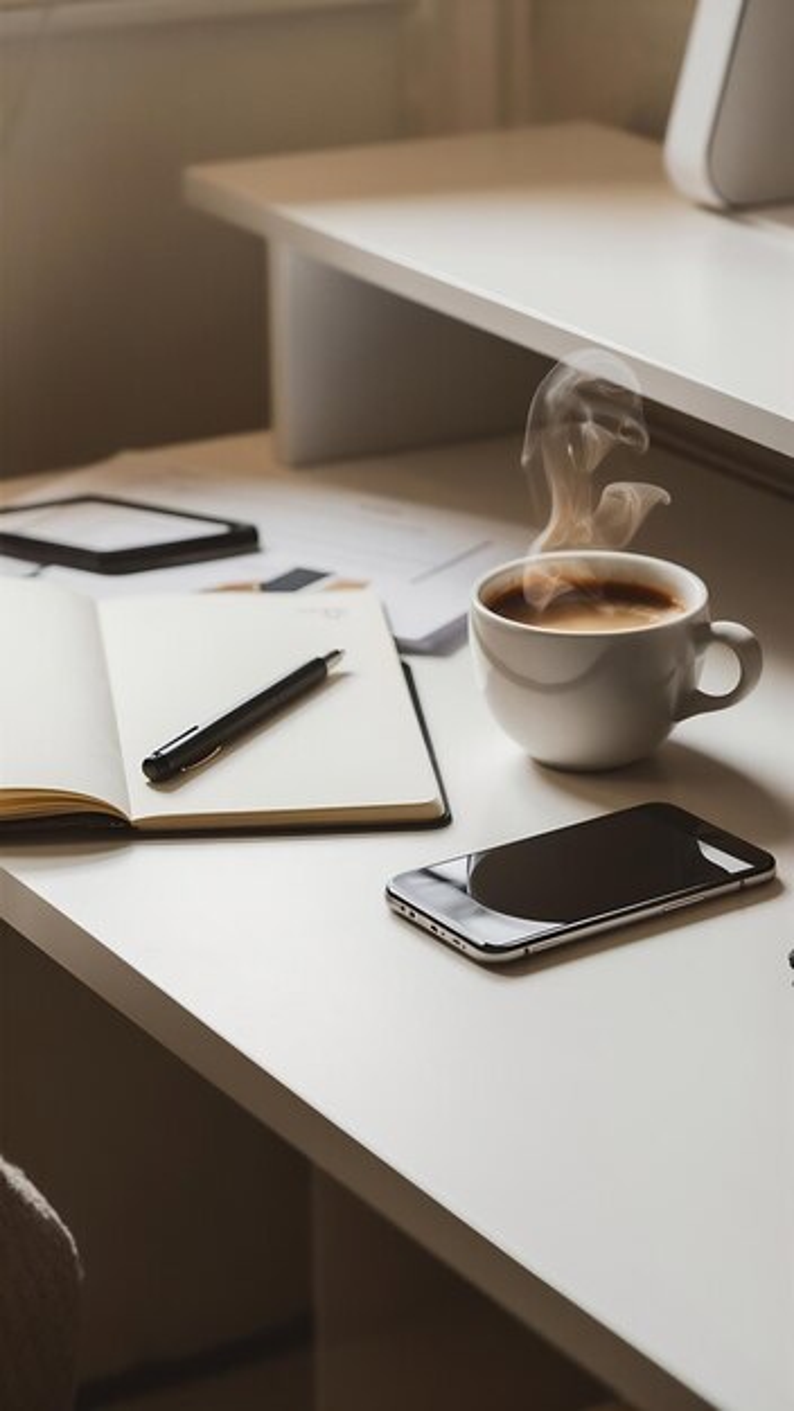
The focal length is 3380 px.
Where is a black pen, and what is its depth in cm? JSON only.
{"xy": [235, 722], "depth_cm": 138.7}
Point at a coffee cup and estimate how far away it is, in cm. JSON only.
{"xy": [598, 654], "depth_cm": 133.5}
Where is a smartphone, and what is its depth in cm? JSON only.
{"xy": [576, 880], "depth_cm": 127.3}
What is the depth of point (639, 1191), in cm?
111.2
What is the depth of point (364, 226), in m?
1.69
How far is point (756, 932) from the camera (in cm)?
125.0
